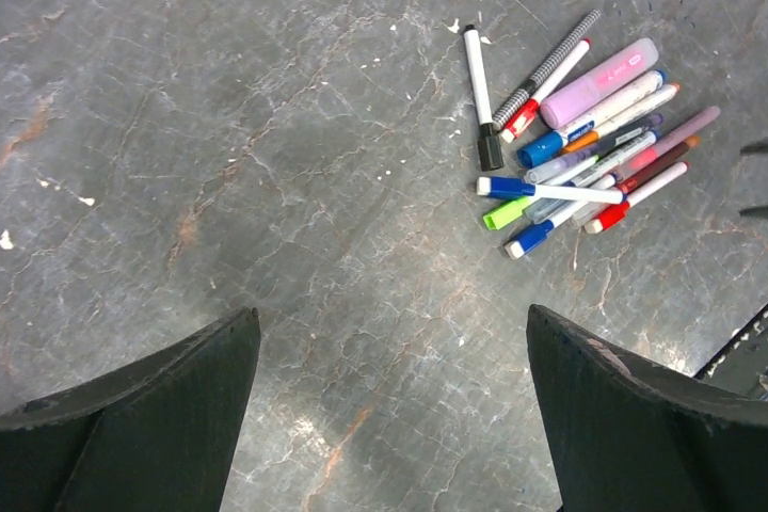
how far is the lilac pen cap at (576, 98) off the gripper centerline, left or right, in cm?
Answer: It comes to 13.7 cm right.
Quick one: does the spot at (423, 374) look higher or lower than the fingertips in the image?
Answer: The spot at (423, 374) is lower in the image.
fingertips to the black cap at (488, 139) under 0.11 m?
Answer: no
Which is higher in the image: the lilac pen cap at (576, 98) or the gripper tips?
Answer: In the image, the lilac pen cap at (576, 98) appears higher than the gripper tips.
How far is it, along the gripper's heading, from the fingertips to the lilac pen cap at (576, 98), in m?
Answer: 0.225 m from the fingertips.
